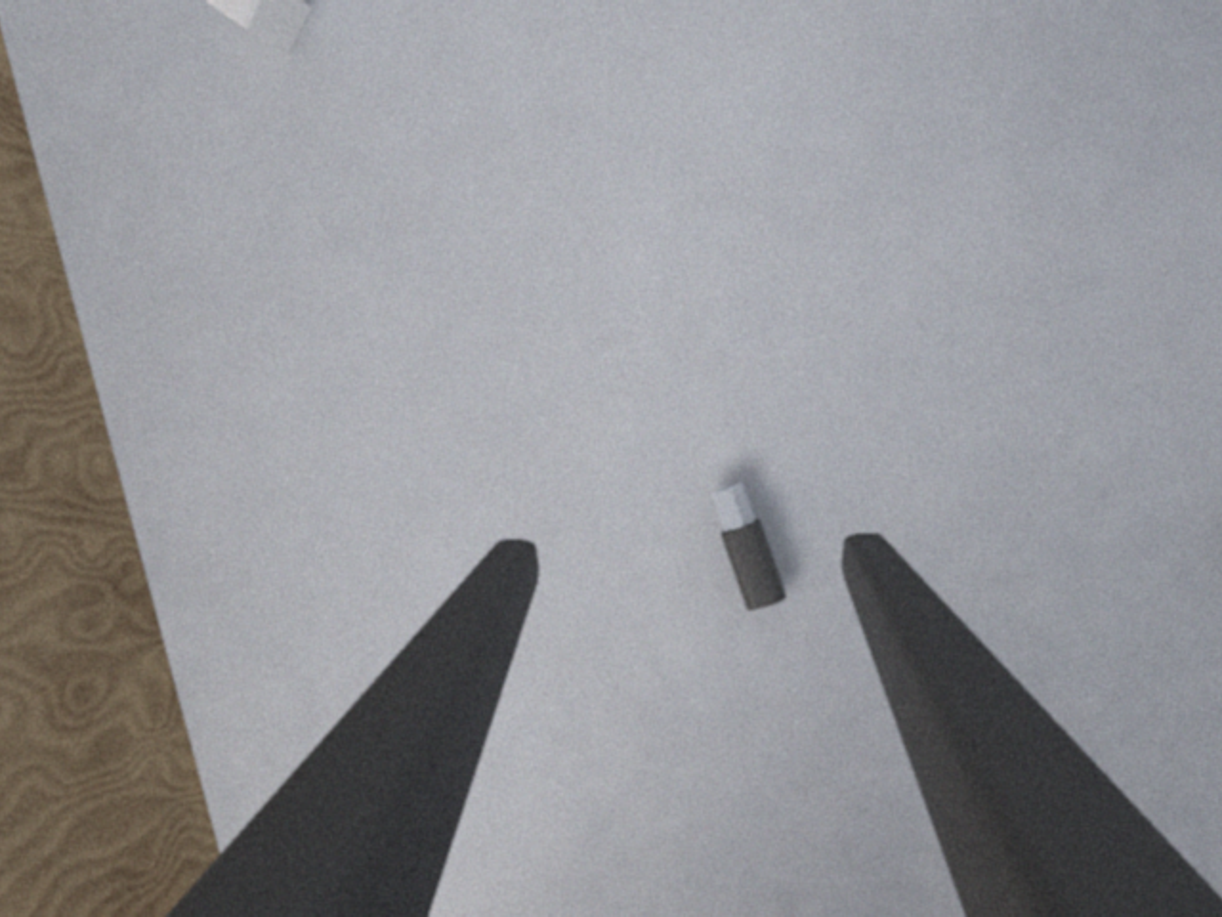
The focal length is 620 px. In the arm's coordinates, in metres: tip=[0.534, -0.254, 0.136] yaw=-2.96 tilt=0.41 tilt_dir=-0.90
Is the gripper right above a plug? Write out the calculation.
Plug: at (747, 549)
Where the gripper would land: (758, 479)
Error right in the image ≈ -0.002 m
Error up in the image ≈ -0.024 m
Image right, in the arm's axes = (cos(yaw), sin(yaw)) = (cos(-2.96), sin(-2.96)) = (-0.984, -0.181)
Image up, in the arm's axes = (-sin(yaw), cos(yaw)) = (0.181, -0.984)
Move = error right × image right + error up × image up = -0.002 × (-0.984, -0.181) + (-0.024) × (0.181, -0.984) = (-0.002, 0.024) m
New position = tip + move = (0.534, -0.254) + (-0.002, 0.024) = (0.532, -0.230) m
Length of the move = √((-0.002)² + 0.024²) = 0.024 m
Lined up (within 0.02 m)? 0.024 ≥ 0.02, so no
